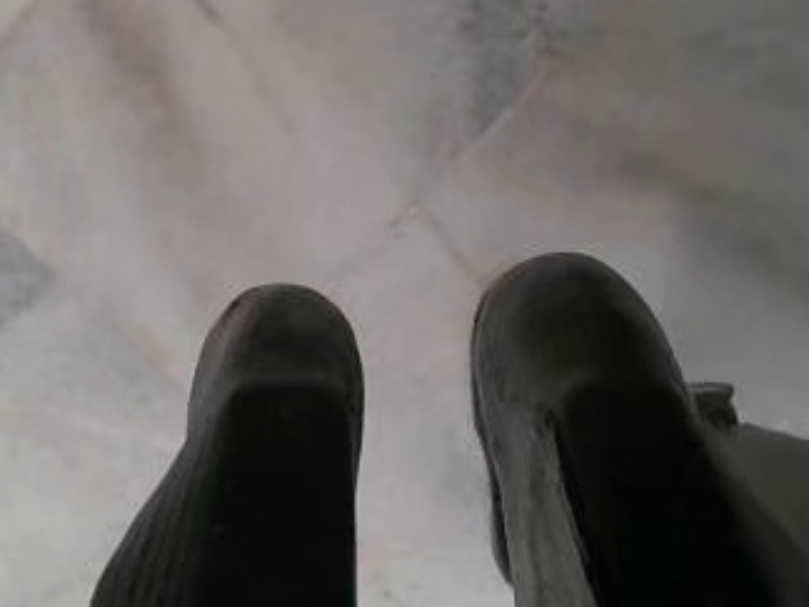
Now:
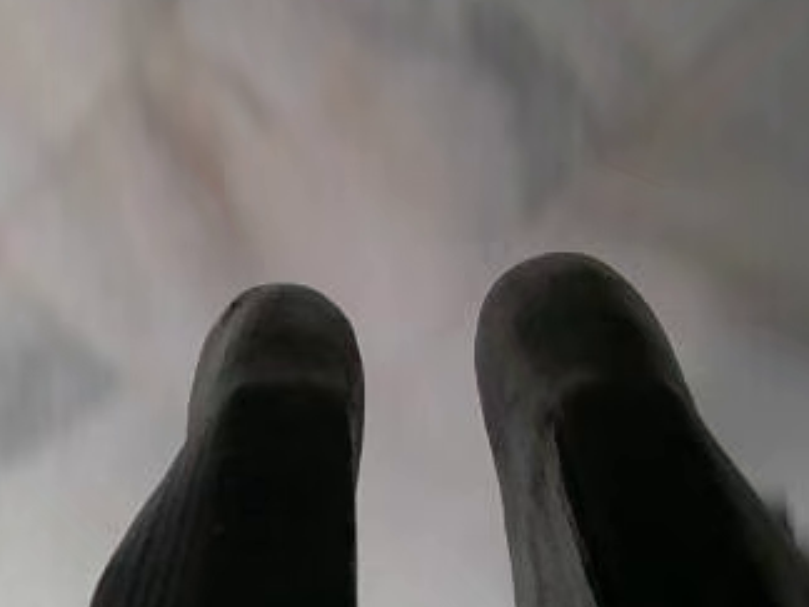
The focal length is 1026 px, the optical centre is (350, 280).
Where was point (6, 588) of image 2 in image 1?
out of view
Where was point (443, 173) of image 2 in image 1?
[392, 73]
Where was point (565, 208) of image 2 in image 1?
[516, 113]
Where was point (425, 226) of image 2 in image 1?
[373, 127]
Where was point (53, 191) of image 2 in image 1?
out of view
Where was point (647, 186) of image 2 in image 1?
[600, 92]
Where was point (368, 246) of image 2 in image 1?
[314, 146]
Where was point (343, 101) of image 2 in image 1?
out of view
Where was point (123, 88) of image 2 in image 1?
out of view
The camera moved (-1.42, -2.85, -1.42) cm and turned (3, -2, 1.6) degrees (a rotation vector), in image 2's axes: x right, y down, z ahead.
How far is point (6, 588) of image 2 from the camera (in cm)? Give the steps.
In image 1: out of view, so can't triangulate
Depth: about 71.7 cm
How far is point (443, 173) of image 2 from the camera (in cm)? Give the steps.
In image 1: (392, 73)
Lens distortion: small
With the camera's turn undone = (392, 73) rotated by (-3, 2, -1.6) degrees = (422, 126)
Shift in y = 126 - 173 = -47 px
Pixels from centre = 126 - 280 = -154 px
Depth = (focal length * move down - pixels from centre * move ahead) / shift = (1026 * (-2.85) - (-154) * (-1.42)) / (-47) = (-2924.1 - 218.68) / (-47) = -3142.78 / (-47) = 66.9 cm
